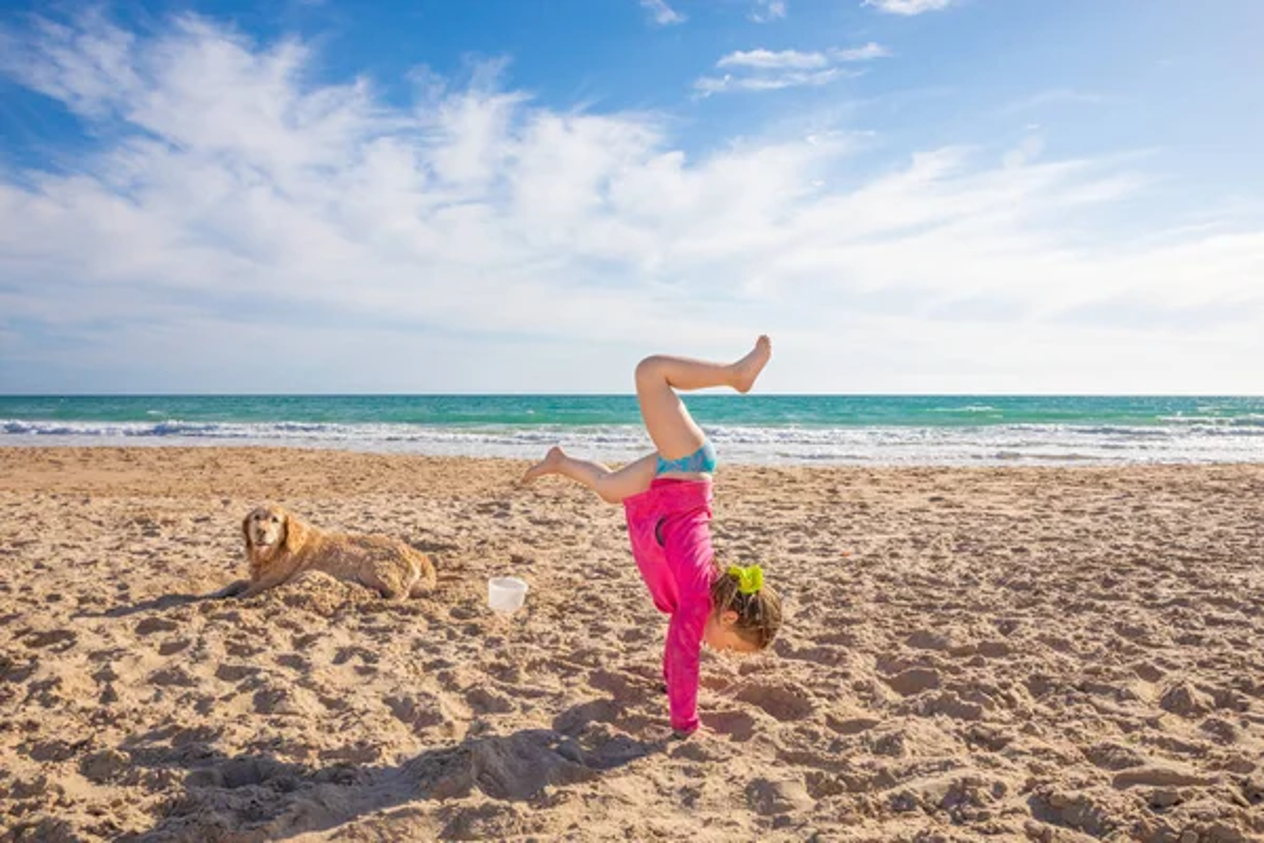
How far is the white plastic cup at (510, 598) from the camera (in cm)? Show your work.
Opposite edges: (487, 590), (528, 590)
Real size ~ 26.7 cm
Apparent size = 528 - 487 = 41 px
Focal length ~ 820 px
Distance = focal length * real size / apparent size = 820 * 26.7 / 41 = 534.0 cm
